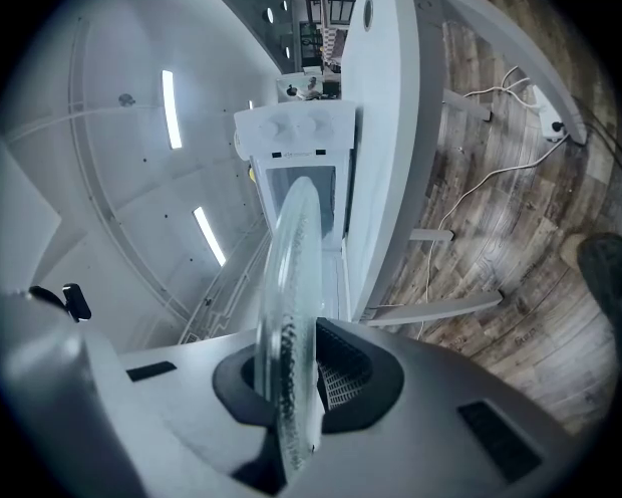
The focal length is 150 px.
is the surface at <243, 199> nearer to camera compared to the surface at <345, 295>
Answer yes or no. no
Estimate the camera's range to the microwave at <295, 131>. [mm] 246 mm
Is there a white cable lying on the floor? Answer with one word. Yes
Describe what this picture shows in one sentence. A fisheye view from a gripper shows a clear glass plate held on edge in front of a white appliance with two knobs on a white table, with a wood-look floor to the right.
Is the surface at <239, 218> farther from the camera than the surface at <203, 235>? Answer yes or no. yes
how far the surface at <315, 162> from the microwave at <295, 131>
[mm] 87 mm
